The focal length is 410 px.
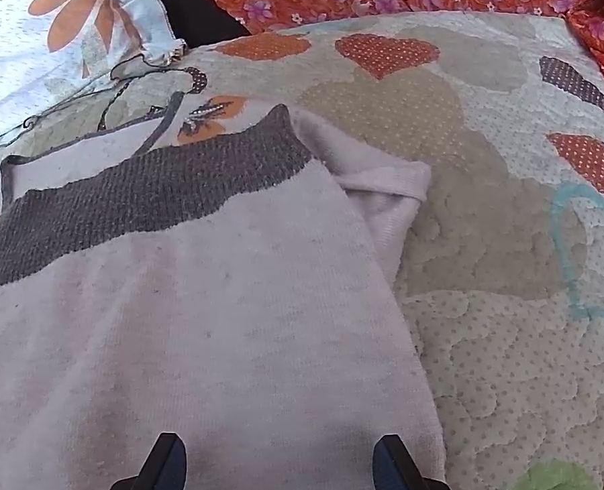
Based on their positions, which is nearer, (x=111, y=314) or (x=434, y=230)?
(x=111, y=314)

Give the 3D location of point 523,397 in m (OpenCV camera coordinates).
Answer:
(0.092, 0.057, 0.142)

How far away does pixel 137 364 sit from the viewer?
0.14 metres

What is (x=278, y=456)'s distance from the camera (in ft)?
0.38

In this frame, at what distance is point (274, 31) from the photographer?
41.5 cm

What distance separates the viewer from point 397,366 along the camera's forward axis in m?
0.13

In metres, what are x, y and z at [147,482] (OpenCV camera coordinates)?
(-0.038, 0.056, 0.082)

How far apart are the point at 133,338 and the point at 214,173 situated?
9.5 centimetres

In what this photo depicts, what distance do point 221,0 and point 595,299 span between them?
462 millimetres

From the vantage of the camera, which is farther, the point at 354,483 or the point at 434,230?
the point at 434,230

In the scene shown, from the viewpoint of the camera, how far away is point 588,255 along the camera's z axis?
0.19 meters

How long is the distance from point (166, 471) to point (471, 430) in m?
0.11

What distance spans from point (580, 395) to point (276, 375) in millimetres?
131

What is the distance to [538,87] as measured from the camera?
0.28 metres

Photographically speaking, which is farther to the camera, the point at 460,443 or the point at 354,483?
the point at 460,443

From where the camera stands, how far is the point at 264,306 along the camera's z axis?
14.8cm

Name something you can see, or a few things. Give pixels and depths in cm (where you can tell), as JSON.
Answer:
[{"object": "dark grey knitted band", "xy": [104, 206]}, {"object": "pale pink short sleeve", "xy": [392, 188], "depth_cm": 18.6}]

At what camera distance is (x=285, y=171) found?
0.19 metres
